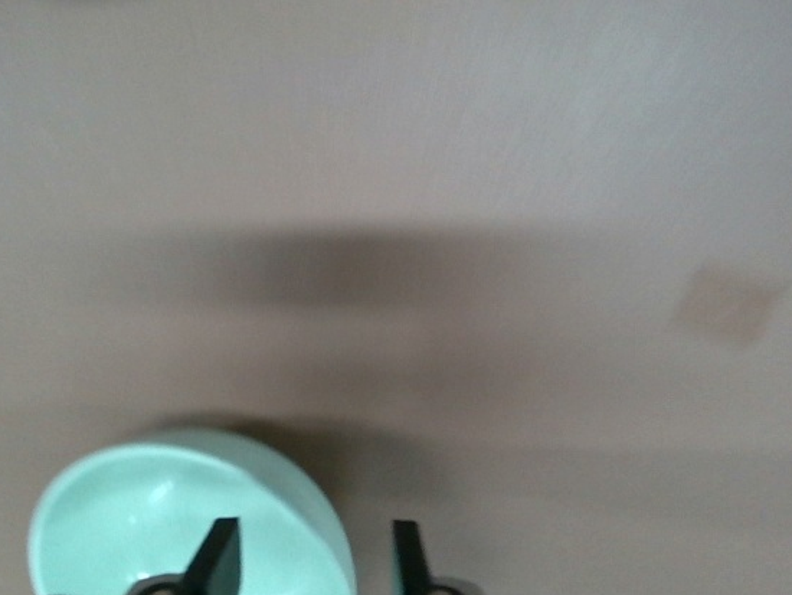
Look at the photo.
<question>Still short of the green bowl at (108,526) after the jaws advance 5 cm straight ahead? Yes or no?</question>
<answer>Yes.</answer>
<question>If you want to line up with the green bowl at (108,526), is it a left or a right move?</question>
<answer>To center on the green bowl at (108,526), the arm must translate left.</answer>
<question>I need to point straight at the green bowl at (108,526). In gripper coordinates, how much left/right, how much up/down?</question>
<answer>In the gripper frame, pointing the fingers straight at the green bowl at (108,526) calls for a shift of 10.1 cm to the left and 3.2 cm down.</answer>
